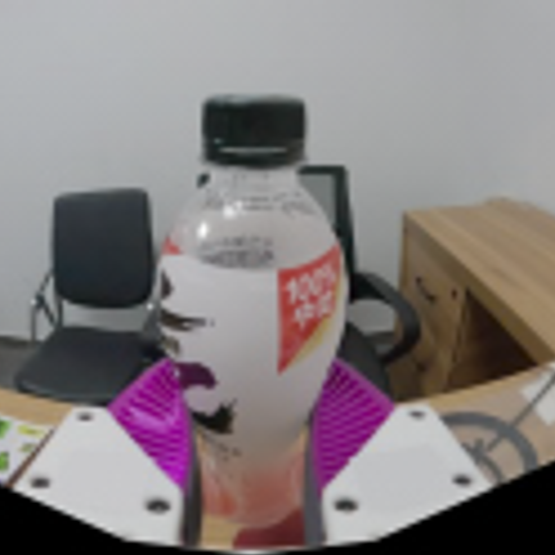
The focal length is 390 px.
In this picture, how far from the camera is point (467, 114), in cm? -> Around 133.3 cm
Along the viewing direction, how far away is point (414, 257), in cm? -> Around 103.9 cm
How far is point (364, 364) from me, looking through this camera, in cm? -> Around 93.4 cm
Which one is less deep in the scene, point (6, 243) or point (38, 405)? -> Point (38, 405)
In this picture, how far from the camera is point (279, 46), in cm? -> Around 120.6 cm
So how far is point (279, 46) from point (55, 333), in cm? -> Around 127.6 cm
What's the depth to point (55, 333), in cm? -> Around 117.8 cm
